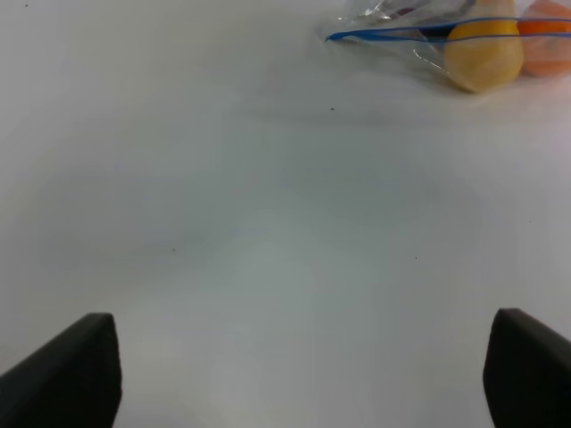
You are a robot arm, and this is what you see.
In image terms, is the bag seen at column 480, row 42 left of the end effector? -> no
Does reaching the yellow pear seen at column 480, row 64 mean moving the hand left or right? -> right
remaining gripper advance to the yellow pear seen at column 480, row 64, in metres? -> 0.362 m
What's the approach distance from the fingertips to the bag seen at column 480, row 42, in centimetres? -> 35.6 cm
